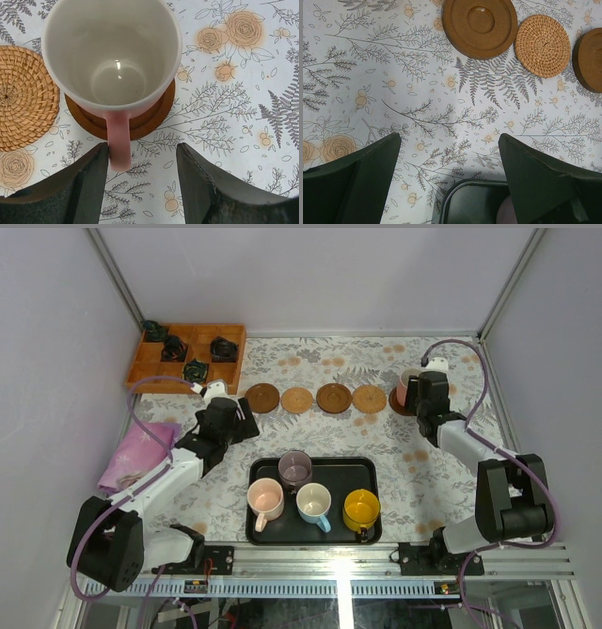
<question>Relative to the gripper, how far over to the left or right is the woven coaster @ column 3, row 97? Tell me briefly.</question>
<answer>137 mm left.</answer>
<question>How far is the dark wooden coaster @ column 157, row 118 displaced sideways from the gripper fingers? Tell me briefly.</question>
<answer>Approximately 14 mm right.</answer>
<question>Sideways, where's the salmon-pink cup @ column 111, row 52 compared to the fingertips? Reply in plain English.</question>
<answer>27 mm left to line up with the salmon-pink cup @ column 111, row 52.</answer>
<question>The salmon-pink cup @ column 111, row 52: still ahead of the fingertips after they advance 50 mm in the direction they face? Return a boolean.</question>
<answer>true</answer>
